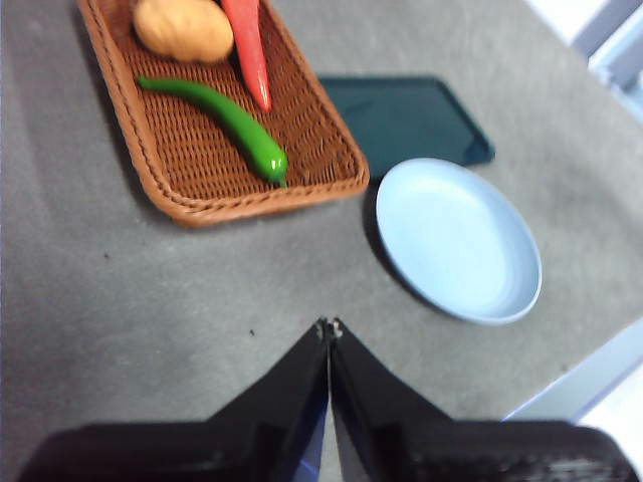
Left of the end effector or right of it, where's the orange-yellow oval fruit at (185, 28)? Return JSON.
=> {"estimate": "left"}
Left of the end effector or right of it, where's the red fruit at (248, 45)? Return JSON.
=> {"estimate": "left"}
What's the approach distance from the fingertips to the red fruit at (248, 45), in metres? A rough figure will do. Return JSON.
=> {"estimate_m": 0.39}
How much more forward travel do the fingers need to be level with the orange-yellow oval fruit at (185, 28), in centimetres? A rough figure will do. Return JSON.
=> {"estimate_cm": 36}
